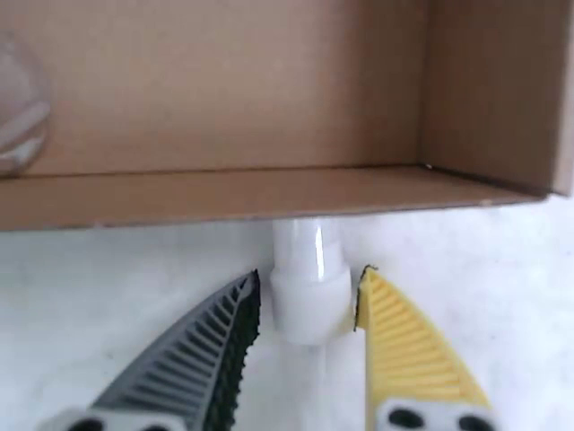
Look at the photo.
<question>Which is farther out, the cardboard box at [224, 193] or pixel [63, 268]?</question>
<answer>Pixel [63, 268]</answer>
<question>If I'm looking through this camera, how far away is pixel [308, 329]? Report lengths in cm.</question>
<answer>11.1 centimeters</answer>
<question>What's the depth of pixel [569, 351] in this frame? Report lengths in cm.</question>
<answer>14.3 centimeters</answer>
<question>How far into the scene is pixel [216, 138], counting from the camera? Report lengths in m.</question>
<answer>0.120 meters</answer>
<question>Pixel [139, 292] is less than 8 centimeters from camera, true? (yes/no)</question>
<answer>No</answer>
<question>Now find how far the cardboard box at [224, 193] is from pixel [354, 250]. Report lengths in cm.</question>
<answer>5.9 centimeters</answer>
